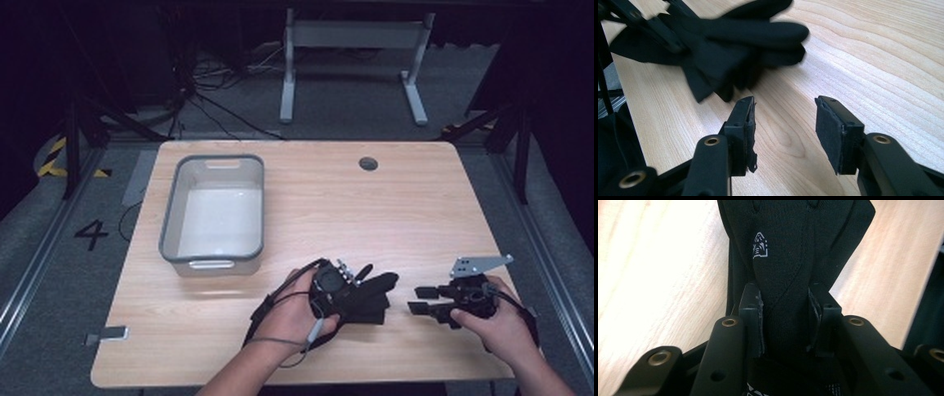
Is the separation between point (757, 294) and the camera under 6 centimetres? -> no
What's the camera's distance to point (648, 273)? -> about 13.0 centimetres
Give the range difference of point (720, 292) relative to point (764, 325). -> about 4.2 centimetres
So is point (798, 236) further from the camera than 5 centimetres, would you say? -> yes
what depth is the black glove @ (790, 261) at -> about 8.8 centimetres
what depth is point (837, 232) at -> about 9.4 centimetres
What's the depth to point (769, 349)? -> about 9.3 centimetres
